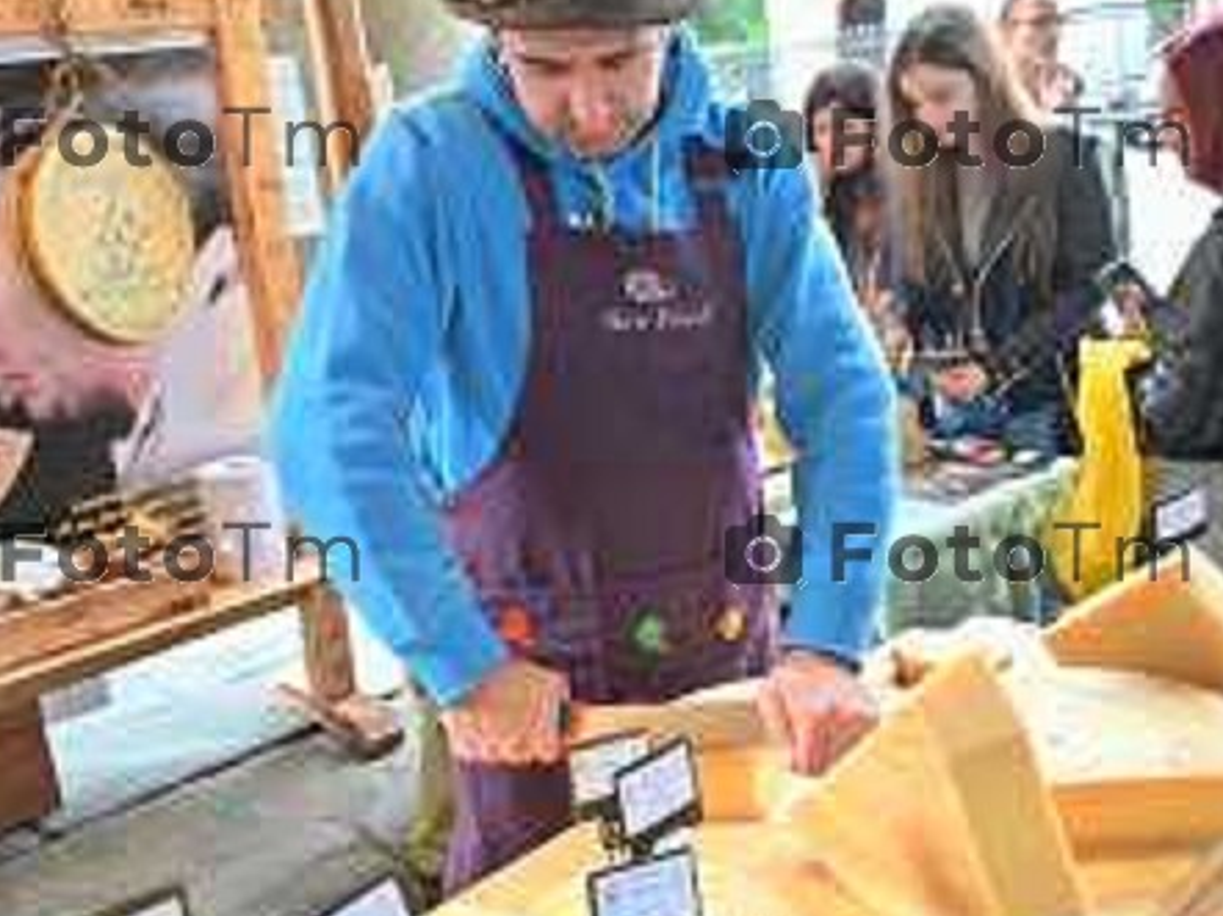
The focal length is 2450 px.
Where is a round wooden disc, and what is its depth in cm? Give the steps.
Position in the image: (106, 236)
Edges: (48, 131), (159, 333)
Size in pixels = sqrt((159 - 48)^2 + (333 - 131)^2) = 230 px
True size: about 32.3 cm
Depth = focal length * true size / size in pixels = 2450 * 32.3 / 230 = 344.1 cm
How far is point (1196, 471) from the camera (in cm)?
314.6
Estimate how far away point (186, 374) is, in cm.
359.5
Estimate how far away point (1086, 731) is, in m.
2.015
